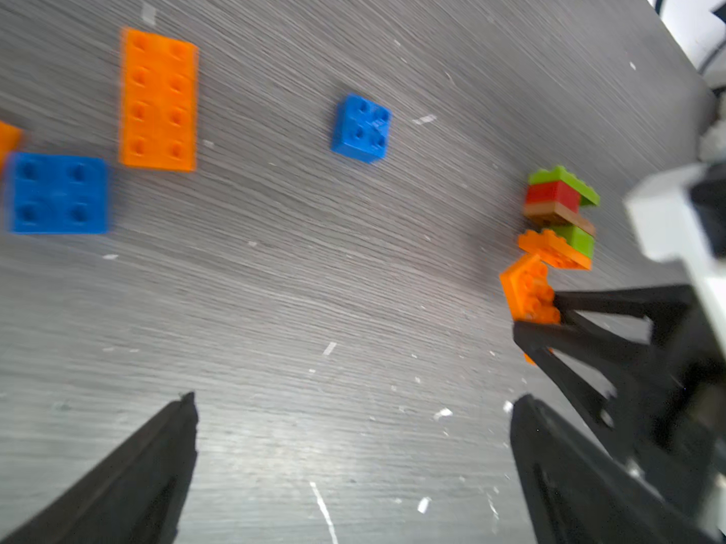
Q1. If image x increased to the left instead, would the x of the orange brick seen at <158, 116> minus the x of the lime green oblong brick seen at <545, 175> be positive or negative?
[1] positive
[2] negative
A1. [1]

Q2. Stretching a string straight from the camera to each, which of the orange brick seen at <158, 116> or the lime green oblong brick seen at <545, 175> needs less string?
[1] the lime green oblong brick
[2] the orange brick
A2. [2]

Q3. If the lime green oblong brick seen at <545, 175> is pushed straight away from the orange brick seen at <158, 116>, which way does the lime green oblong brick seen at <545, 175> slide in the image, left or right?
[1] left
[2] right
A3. [2]

